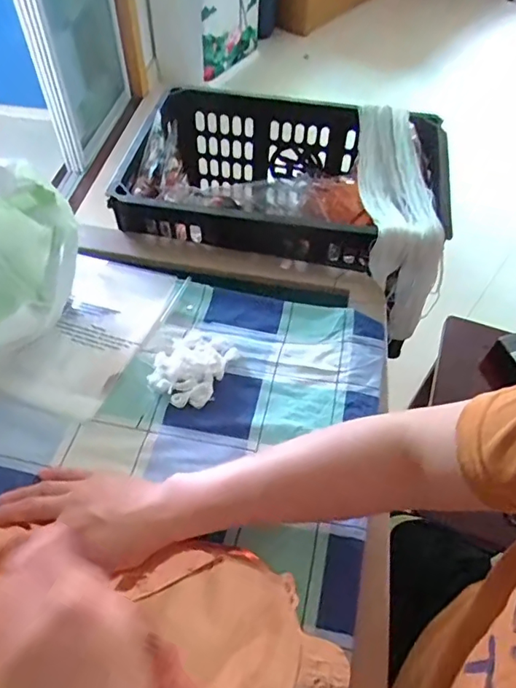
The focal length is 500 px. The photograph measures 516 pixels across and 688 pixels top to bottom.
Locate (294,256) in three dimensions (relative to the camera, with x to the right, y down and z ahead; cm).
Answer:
(5.0, -12.2, 69.9)

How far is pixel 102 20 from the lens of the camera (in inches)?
86.32

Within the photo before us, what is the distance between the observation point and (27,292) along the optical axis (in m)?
0.59

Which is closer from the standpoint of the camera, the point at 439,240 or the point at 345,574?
the point at 345,574

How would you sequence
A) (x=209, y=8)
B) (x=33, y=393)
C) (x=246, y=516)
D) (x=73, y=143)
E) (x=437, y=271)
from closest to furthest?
(x=246, y=516) → (x=33, y=393) → (x=437, y=271) → (x=73, y=143) → (x=209, y=8)

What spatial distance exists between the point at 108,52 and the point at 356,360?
2330 millimetres

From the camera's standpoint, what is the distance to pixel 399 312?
702 millimetres

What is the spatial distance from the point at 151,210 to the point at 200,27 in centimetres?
233.7

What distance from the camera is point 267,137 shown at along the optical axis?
871mm

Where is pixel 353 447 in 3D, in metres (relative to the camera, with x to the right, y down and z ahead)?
(0.075, 0.081, 0.395)

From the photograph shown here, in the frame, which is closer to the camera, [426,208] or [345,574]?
[345,574]

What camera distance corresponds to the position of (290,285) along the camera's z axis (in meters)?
0.65

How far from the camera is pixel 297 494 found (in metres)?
0.40

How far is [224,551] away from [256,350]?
21.8cm

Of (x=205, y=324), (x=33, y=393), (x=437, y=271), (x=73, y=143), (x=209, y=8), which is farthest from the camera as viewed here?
(x=209, y=8)

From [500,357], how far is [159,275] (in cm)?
65.9

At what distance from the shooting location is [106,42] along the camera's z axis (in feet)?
7.37

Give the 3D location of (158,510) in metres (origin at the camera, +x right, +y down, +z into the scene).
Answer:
(-0.081, 0.136, 0.410)

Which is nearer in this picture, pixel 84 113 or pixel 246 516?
pixel 246 516

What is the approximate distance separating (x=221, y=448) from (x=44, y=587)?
0.23 m

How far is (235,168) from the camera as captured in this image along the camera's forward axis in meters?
0.93

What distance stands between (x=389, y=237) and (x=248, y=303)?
0.647ft

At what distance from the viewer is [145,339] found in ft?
1.85
